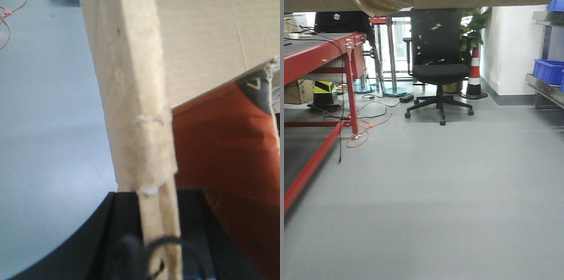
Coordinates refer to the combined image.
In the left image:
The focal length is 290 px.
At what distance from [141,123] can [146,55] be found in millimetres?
22

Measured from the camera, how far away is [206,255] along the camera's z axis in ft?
0.266

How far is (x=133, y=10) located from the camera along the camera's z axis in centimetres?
8.7

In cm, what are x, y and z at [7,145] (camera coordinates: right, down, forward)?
(-53.1, 2.1, 118.9)

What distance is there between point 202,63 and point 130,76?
214 millimetres

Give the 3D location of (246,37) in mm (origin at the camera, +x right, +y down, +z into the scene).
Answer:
(115, -111, 304)

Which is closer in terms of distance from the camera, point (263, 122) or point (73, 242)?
point (73, 242)

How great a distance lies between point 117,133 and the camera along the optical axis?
5.23 inches

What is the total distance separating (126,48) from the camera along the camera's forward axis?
91 mm

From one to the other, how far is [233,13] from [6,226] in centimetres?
116.4

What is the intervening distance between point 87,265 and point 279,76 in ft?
0.526

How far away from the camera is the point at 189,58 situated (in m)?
0.287

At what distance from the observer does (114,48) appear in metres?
0.104

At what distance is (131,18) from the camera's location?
8.7 centimetres

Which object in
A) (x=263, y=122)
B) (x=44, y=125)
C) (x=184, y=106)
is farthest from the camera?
(x=44, y=125)

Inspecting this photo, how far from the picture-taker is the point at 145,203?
0.090 meters

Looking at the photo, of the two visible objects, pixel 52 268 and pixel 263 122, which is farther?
pixel 263 122
